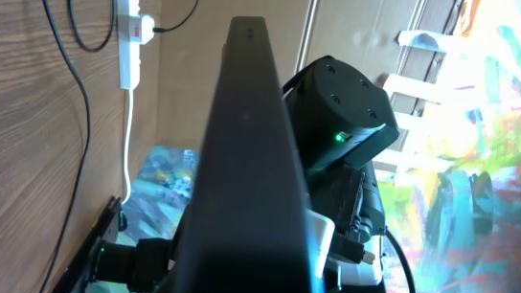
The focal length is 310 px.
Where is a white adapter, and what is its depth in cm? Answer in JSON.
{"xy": [134, 24], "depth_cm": 56.4}
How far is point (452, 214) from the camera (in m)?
1.165
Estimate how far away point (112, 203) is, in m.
0.661
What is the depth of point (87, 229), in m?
0.558
